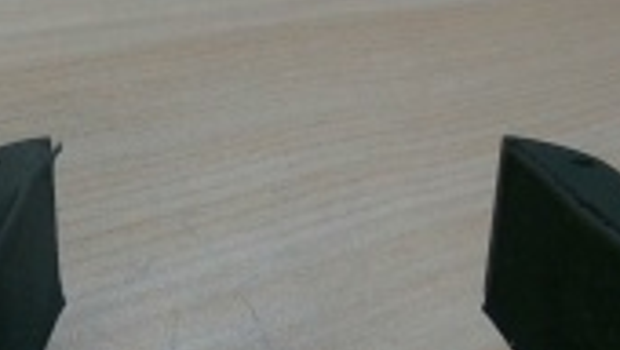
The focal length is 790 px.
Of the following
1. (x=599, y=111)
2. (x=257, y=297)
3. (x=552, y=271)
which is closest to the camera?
(x=552, y=271)

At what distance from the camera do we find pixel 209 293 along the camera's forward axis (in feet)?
0.43

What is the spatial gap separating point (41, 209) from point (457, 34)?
14.2cm

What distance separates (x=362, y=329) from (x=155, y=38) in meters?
0.07

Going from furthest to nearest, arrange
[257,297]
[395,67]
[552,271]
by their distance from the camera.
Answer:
1. [395,67]
2. [257,297]
3. [552,271]

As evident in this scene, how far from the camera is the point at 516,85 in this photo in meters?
0.20

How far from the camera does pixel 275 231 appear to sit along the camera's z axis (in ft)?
0.47

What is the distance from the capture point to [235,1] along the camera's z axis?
0.18m

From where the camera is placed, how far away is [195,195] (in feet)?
0.46

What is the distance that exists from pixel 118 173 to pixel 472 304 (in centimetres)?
7.0

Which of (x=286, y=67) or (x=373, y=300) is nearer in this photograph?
(x=373, y=300)

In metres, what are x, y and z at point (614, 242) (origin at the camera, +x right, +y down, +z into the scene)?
(0.029, 0.006, 0.079)

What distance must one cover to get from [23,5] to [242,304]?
74 mm

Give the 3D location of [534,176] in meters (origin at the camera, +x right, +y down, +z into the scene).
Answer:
(0.025, 0.000, 0.093)

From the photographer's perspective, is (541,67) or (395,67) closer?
(395,67)

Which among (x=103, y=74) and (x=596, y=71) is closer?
(x=103, y=74)

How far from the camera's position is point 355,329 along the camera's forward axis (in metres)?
0.14

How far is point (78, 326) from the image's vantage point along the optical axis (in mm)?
117

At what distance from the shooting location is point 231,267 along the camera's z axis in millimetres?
136

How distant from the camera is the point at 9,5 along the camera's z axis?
0.491ft

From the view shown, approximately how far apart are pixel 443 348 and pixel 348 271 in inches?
0.83

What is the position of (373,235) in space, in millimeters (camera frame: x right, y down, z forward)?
(12, 11, 153)
